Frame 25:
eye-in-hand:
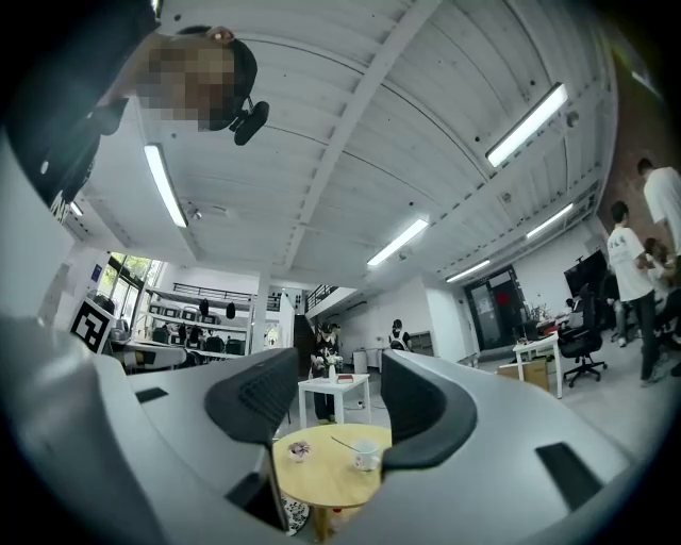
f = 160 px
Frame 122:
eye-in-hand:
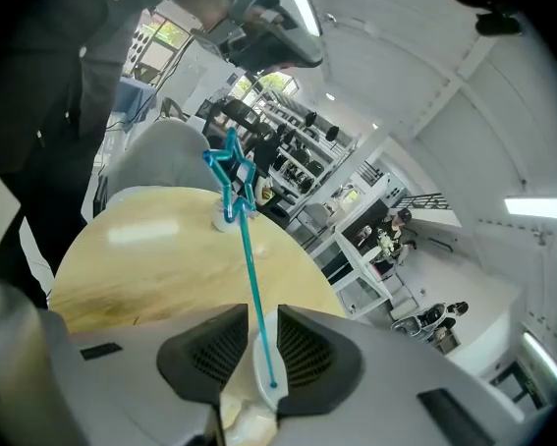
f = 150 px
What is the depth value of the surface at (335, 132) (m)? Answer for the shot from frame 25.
Around 1.26 meters.

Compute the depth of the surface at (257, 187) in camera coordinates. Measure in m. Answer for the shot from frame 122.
1.38 meters.

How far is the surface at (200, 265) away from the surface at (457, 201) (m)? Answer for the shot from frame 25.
approx 5.14 meters

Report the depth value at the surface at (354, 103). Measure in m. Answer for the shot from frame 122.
Depth: 2.44 meters.

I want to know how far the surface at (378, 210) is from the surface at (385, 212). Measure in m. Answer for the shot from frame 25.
About 0.13 meters apart.

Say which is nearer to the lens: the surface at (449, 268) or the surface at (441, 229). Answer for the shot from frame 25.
Should be the surface at (441, 229).

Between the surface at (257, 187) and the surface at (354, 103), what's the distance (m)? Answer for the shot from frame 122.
approx 2.91 meters

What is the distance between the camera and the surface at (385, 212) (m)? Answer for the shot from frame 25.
Approximately 2.32 meters.

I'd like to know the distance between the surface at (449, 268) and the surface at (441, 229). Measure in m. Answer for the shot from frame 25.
Somewhere around 2.12 meters.

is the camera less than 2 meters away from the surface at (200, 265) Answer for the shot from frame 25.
No.

